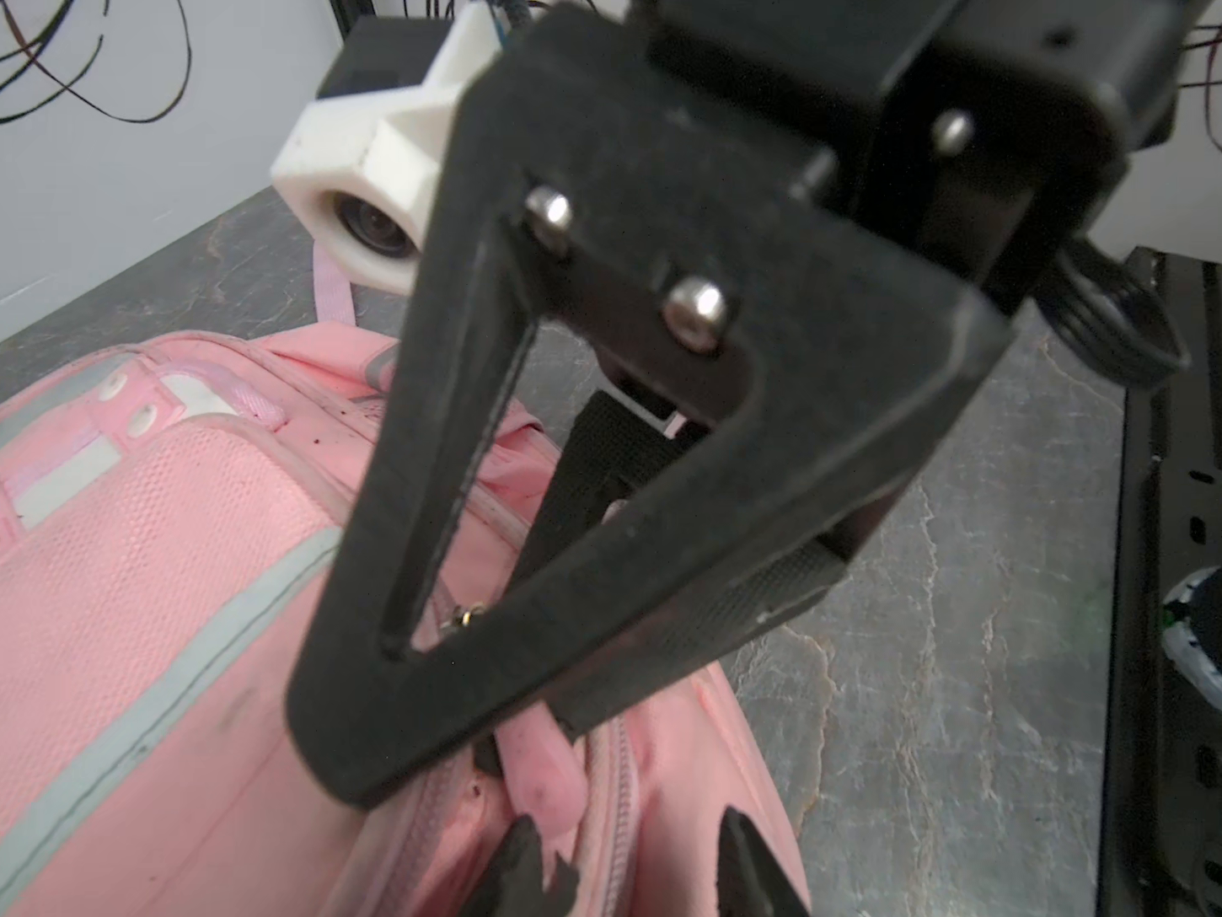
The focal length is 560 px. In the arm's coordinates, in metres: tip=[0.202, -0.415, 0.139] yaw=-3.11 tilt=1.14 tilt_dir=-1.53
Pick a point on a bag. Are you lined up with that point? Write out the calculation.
Bag: pixel (90, 840)
Going straight down, the gripper lands at: (630, 860)
Offset right in the picture ≈ -0.105 m
Offset up in the picture ≈ 0.004 m
Picture right, in the arm's axes = (cos(yaw), sin(yaw)) = (cos(-3.11), sin(-3.11)) = (-1.000, -0.032)
Picture up, in the arm's axes = (-sin(yaw), cos(yaw)) = (0.032, -1.000)
Move = offset right × picture right + offset up × picture up = -0.105 × (-1.000, -0.032) + 0.004 × (0.032, -1.000) = (0.105, -0.001) m
Goal = tip + move = (0.202, -0.415) + (0.105, -0.001) = (0.307, -0.416) m
Distance to move = √(0.105² + (-0.001)²) = 0.105 m
Lined up (within 0.02 m)? 0.105 ≥ 0.02, so no
